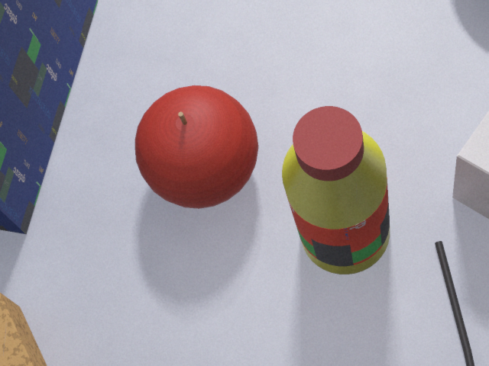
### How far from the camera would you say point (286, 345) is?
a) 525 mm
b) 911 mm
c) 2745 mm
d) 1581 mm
a

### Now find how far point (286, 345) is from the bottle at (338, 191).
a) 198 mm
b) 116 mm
b

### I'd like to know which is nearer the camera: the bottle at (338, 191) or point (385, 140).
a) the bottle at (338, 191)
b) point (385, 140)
a

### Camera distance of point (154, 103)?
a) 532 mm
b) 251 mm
a

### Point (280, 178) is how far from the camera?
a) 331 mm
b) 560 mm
b

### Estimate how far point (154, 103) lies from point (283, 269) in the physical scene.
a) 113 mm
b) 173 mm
a

